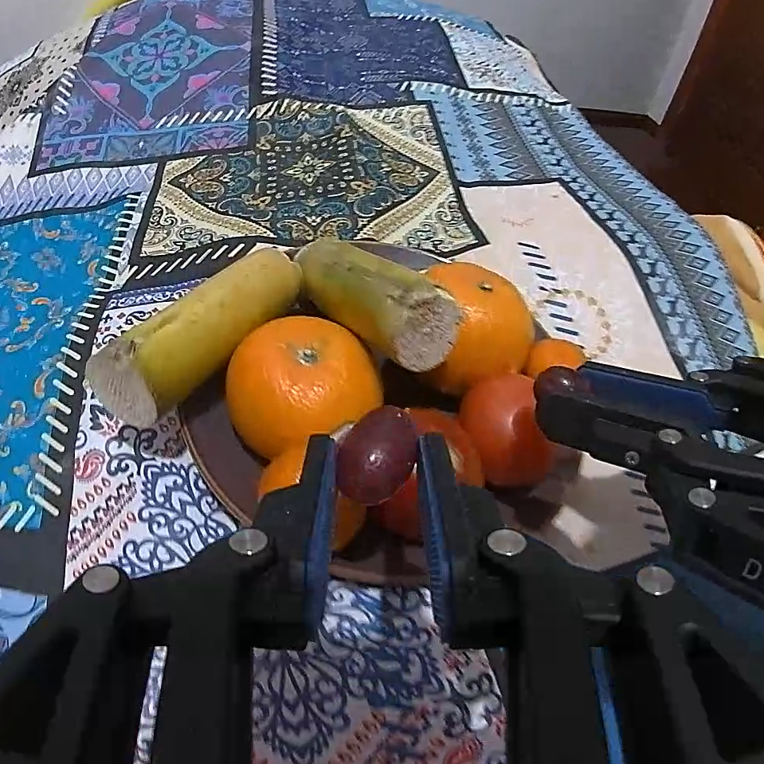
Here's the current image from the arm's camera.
- open gripper how much for the smooth purple grape at (377, 456)? Roughly is fine. Spell it out.
- Twenty-seven millimetres.
- I'd like the distance from the camera to the smooth purple grape at (377, 456). Roughly is fine. Spell it out.
- One hundred seventeen millimetres.
- checking depth order, the brown plate or the patchwork bedspread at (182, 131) nearer the camera?
- The brown plate.
